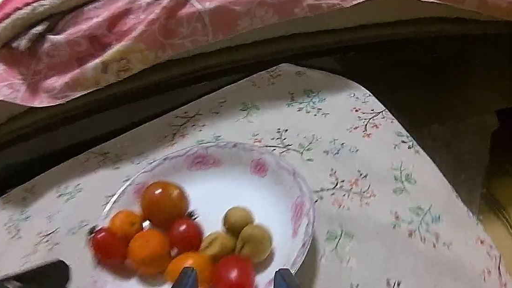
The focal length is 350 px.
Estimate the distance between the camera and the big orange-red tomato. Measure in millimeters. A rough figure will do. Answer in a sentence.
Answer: The depth of the big orange-red tomato is 280 millimeters.
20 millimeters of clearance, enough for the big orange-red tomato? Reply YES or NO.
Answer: NO
